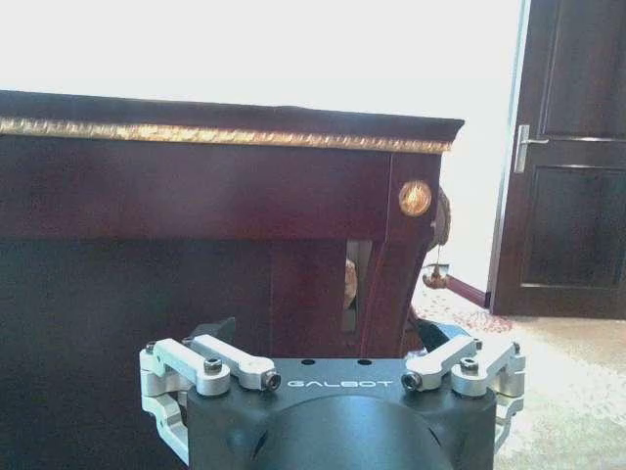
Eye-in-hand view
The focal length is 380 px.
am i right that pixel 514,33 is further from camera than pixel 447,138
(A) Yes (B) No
(A) Yes
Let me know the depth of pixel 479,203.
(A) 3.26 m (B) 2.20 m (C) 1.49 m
(B) 2.20 m
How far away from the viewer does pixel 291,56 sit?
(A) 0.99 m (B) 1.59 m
(B) 1.59 m
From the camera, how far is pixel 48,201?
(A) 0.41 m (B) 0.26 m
(A) 0.41 m
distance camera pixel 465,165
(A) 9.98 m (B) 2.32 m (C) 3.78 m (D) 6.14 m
(B) 2.32 m
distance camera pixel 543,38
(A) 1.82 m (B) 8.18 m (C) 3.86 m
(A) 1.82 m
